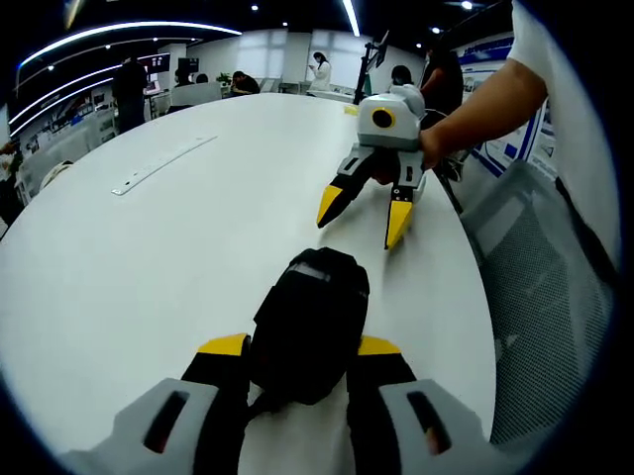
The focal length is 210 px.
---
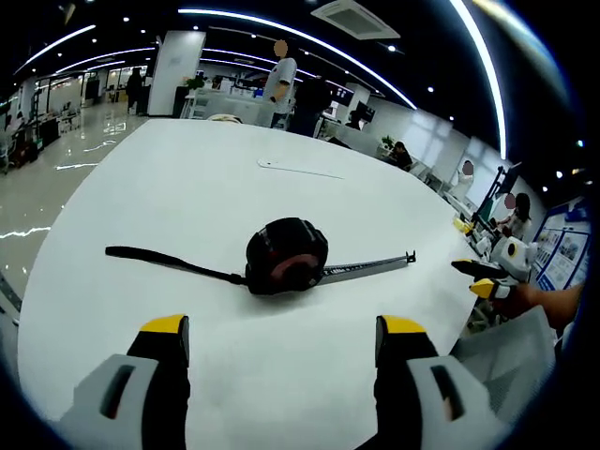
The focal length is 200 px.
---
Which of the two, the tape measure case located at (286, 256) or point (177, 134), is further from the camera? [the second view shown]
I'd go with point (177, 134).
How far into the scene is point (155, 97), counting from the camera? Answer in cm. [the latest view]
Maybe 293.9 cm.
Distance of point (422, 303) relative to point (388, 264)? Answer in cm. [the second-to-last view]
Best guess: 5.7 cm.
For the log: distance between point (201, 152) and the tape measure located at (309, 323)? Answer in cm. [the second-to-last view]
Just about 42.6 cm.
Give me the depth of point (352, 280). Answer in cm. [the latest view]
Estimated at 27.5 cm.
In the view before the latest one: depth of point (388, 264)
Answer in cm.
Its depth is about 21.4 cm.
